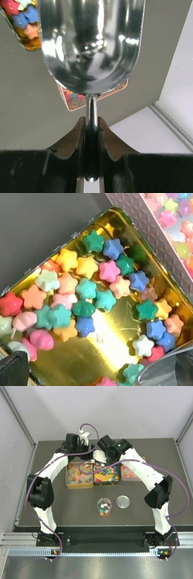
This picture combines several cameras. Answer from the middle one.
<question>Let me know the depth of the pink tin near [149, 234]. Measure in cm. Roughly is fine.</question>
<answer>34</answer>
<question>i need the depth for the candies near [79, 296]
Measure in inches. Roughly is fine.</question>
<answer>12</answer>
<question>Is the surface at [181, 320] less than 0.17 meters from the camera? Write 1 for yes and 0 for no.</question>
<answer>0</answer>
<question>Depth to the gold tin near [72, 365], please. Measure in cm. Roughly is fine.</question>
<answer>30</answer>
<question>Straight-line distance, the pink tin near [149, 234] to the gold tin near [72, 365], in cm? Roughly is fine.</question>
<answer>16</answer>
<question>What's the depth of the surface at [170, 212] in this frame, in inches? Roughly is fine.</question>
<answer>15</answer>
